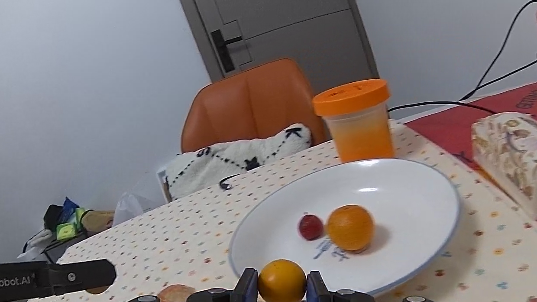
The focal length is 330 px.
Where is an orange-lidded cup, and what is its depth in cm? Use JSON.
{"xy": [353, 109], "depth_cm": 36.0}
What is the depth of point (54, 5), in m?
1.234
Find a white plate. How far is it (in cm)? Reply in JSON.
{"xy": [413, 203], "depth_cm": 28.2}
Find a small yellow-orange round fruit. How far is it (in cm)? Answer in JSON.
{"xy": [280, 280], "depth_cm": 12.6}
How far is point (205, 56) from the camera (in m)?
1.512
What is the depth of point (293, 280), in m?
0.127
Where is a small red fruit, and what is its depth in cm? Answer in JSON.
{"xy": [309, 225], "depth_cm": 30.4}
